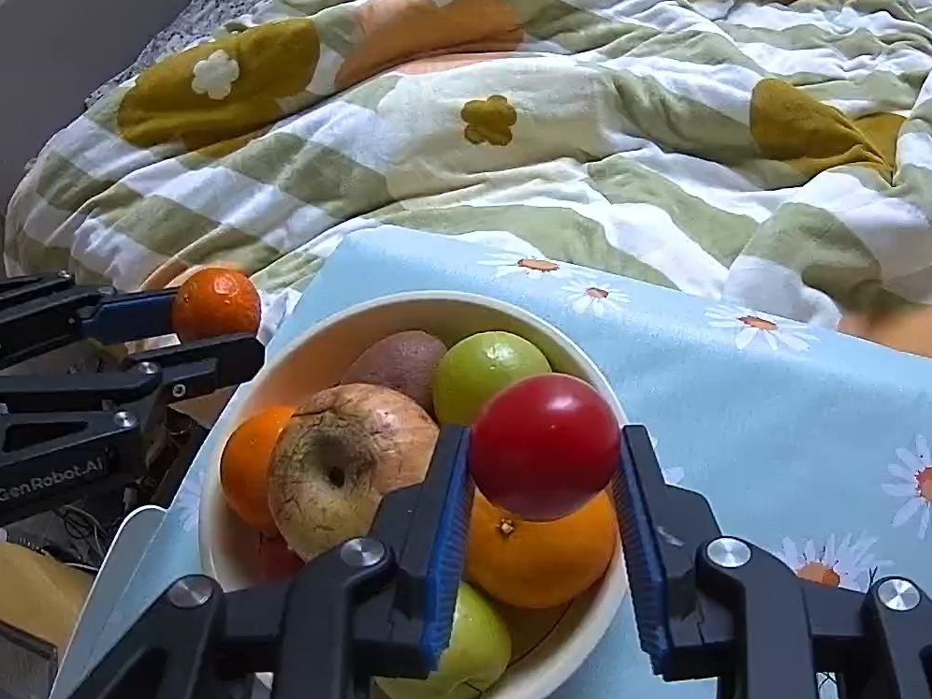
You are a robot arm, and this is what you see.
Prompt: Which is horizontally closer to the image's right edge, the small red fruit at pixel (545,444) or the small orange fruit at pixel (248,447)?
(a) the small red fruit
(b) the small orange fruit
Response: (a) the small red fruit

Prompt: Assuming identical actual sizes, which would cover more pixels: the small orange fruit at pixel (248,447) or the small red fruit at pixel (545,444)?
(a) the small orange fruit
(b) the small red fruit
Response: (b) the small red fruit

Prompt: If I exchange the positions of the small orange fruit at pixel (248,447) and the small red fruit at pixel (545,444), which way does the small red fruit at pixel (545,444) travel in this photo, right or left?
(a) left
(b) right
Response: (a) left

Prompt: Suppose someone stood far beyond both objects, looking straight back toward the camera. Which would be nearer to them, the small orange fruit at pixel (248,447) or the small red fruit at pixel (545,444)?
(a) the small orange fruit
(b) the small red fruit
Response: (a) the small orange fruit

